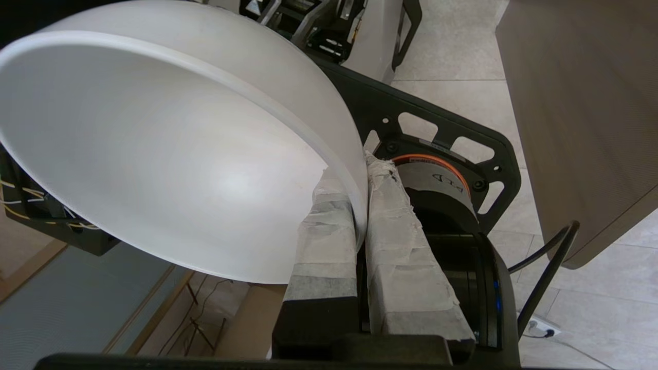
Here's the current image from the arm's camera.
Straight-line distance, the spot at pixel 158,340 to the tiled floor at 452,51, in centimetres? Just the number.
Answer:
193.8
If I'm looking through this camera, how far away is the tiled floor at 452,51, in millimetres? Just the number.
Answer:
1051
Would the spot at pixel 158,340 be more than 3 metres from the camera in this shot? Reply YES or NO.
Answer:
NO.
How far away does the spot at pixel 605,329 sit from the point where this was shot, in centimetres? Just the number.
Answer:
165.9
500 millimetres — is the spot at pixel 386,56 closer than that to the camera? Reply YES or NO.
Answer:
NO.
